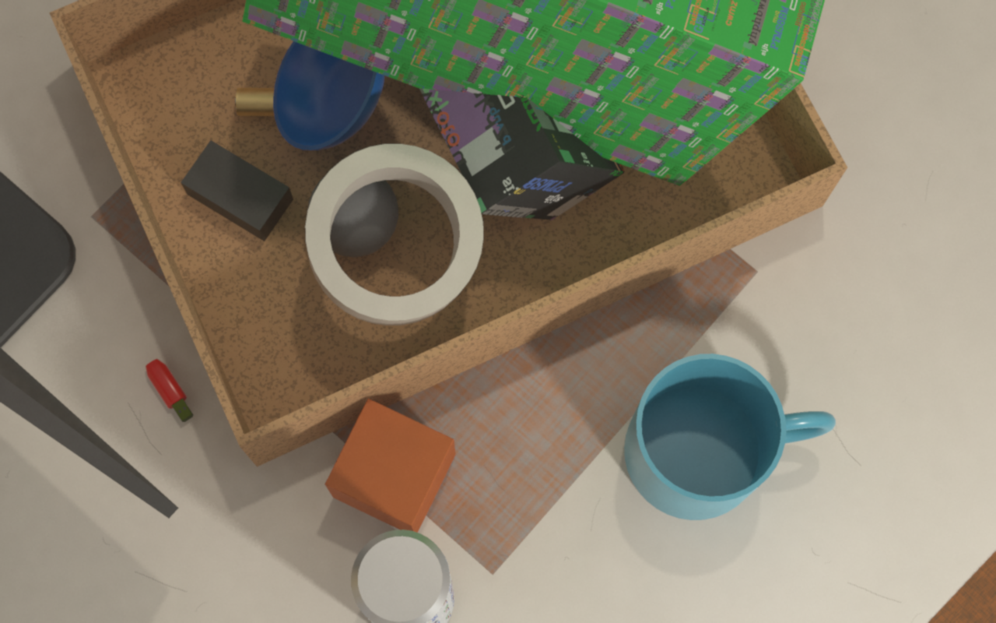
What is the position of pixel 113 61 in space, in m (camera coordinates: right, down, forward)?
(-0.254, -0.165, 1.078)

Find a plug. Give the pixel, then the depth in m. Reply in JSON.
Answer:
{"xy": [168, 388], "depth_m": 1.016}

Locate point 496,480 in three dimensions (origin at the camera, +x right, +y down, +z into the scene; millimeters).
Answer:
(-1, 105, 1013)

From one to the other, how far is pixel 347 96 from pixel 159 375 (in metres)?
0.212

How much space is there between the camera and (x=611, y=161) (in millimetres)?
1017

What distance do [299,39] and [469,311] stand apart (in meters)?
0.202

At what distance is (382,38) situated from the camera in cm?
93.8

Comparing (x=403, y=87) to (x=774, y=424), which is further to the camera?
(x=403, y=87)

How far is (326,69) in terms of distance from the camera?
41.38 inches

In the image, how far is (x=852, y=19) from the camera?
109.4cm

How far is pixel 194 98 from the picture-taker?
1.072 m

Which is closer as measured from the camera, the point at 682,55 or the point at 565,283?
the point at 682,55

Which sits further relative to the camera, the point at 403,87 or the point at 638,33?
the point at 403,87

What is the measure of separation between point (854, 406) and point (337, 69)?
0.393 m

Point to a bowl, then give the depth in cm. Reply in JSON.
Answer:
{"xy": [322, 98], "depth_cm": 104.9}

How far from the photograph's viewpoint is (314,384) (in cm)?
102.5

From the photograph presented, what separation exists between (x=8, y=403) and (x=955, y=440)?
0.630 metres

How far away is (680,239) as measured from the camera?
0.975m

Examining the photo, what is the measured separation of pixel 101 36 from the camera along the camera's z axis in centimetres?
105.4
